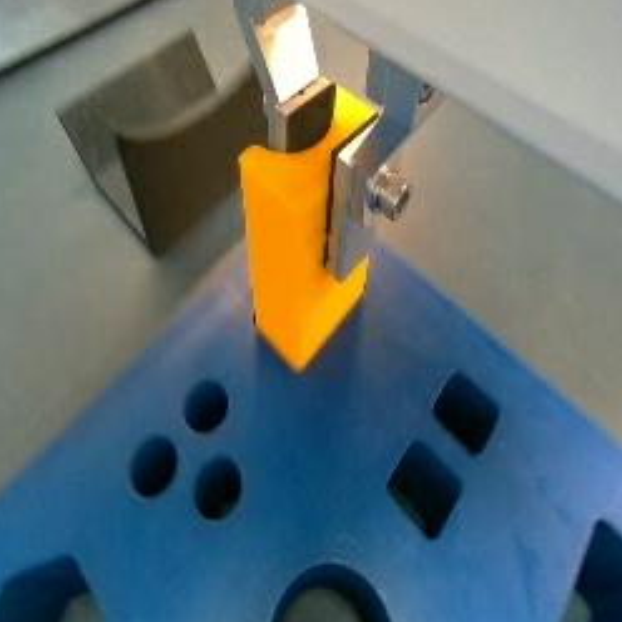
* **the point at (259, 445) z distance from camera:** 0.16 m
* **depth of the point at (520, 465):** 0.16 m
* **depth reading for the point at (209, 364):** 0.17 m
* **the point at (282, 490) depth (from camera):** 0.15 m
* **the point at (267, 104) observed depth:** 0.12 m
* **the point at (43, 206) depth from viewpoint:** 0.27 m
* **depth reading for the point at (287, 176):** 0.12 m
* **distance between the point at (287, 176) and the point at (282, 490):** 0.09 m
